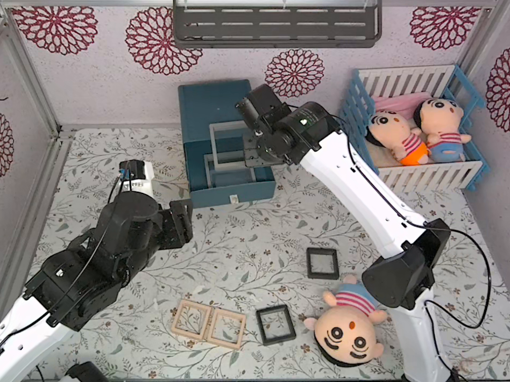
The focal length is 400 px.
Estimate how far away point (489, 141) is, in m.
1.037
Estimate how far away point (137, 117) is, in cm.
127.2
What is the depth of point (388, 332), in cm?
85.0
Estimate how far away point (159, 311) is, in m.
0.881
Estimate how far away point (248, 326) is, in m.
0.858
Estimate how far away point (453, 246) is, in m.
0.980
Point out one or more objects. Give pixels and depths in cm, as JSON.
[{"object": "plush doll blue pants", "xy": [439, 119], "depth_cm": 103.9}, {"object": "pink crib blanket", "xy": [409, 103], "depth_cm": 114.0}, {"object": "plush doll striped hat", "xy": [343, 331], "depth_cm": 76.4}]
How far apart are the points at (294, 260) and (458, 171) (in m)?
0.492
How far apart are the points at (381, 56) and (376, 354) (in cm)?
76.4
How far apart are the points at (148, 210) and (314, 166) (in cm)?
24.0
